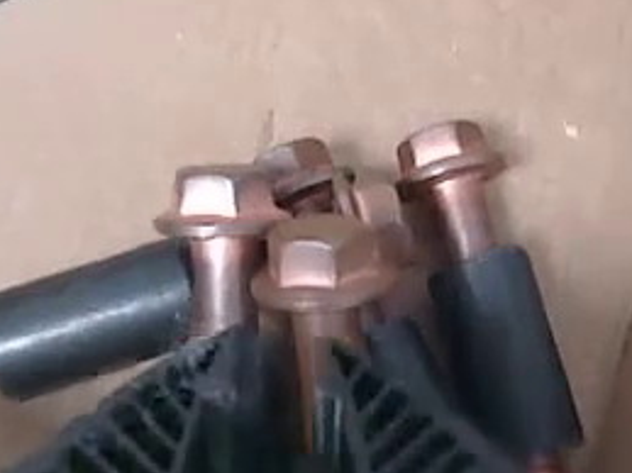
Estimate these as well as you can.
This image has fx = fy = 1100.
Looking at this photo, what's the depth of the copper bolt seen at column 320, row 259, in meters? 0.149 m
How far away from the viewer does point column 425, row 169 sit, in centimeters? 18.5 cm
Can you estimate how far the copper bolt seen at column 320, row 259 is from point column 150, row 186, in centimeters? 5.9 cm
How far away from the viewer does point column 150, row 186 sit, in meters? 0.198 m
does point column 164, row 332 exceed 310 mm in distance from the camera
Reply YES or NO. NO
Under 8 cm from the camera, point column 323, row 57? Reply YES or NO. NO
